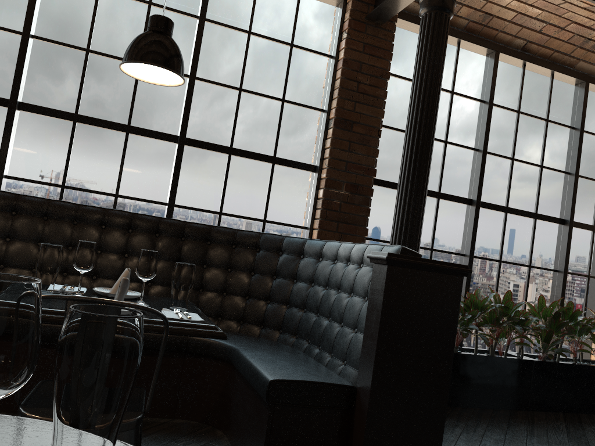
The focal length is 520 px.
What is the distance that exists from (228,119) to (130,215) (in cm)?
128

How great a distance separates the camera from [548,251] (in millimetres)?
5519

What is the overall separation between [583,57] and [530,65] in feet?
1.87

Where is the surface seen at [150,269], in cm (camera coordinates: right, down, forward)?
(-65, 21, 226)

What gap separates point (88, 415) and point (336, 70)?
4345mm

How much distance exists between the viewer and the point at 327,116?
4.58m

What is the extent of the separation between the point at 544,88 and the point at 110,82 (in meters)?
4.40

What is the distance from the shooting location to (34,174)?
3.86 meters

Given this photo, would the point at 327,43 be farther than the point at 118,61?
Yes

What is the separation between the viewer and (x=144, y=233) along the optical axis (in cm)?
357

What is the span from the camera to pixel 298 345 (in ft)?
10.6

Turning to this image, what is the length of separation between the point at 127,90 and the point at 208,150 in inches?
30.7

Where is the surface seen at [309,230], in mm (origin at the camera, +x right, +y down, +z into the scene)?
(109, 69, 4514)

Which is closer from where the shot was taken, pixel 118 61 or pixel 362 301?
pixel 362 301

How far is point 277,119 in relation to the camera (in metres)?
4.51

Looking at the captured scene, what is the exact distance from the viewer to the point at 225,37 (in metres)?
4.37

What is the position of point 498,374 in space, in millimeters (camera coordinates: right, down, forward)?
(1777, 1340, 4560)

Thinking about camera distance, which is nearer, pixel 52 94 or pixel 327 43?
pixel 52 94

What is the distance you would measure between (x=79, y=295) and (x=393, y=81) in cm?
366

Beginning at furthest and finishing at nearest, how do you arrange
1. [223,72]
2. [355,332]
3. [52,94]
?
1. [223,72]
2. [52,94]
3. [355,332]

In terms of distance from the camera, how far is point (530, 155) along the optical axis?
5.46 meters

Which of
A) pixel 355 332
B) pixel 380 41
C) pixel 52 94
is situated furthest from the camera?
pixel 380 41

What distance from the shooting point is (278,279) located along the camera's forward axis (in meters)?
3.56
